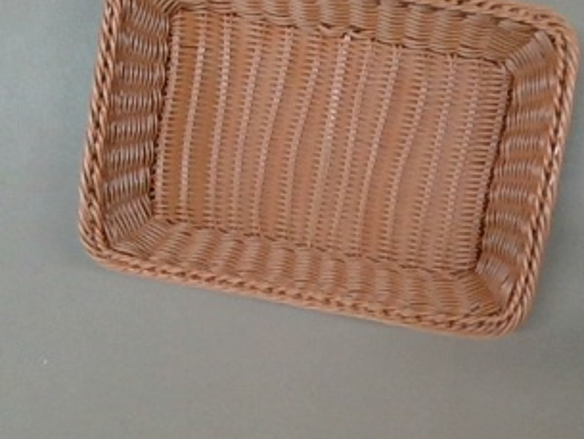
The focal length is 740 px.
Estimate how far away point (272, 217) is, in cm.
60.9
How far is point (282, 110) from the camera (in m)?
0.60
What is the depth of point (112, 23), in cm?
53.6
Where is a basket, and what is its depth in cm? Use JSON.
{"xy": [320, 137], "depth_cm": 60.0}
